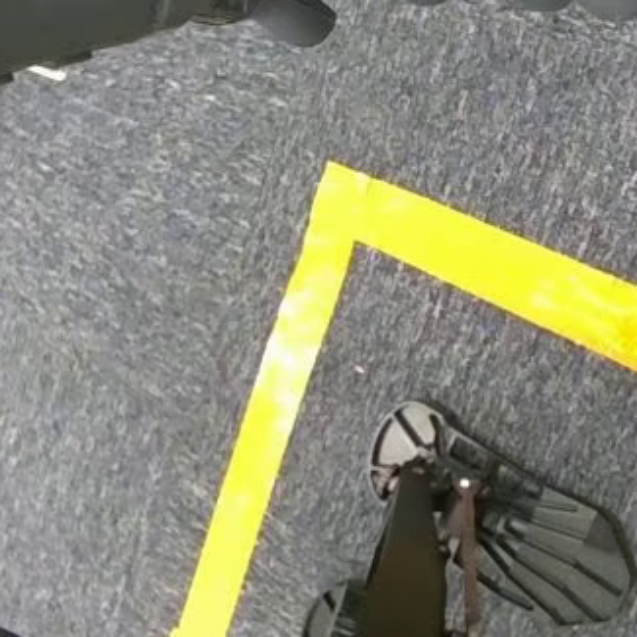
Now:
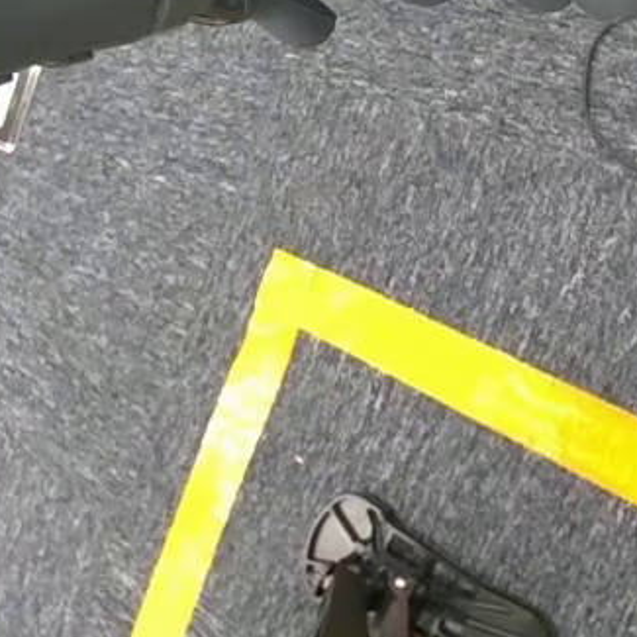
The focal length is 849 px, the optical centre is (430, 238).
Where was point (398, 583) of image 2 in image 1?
[463, 483]
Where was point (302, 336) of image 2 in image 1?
[358, 247]
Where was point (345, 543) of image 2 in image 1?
[409, 448]
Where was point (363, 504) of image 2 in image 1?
[425, 410]
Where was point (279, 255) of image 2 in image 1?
[332, 168]
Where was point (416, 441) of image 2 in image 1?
[476, 347]
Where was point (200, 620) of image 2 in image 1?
[270, 526]
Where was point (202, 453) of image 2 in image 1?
[264, 367]
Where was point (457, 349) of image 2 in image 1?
[516, 253]
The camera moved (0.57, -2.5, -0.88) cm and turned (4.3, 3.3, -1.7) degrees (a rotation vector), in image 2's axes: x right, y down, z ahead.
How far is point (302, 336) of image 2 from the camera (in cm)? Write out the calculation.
Same point in image 1: (358, 247)
Lens distortion: small
With the camera's turn undone = (358, 247) rotated by (-4.3, -3.3, 1.7) degrees = (307, 308)
Disparity in y = 308 − 336 = -28 px
Pixels from centre = 308 − 238 = 70 px
Depth = (focal length × move down − pixels from centre × move ahead) ÷ disparity = (849 × (-2.5) − 70 × (-0.88)) ÷ (-28) = (-2122.5 − (-61.6)) ÷ (-28) = -2060.9 ÷ (-28) = 73.6 cm
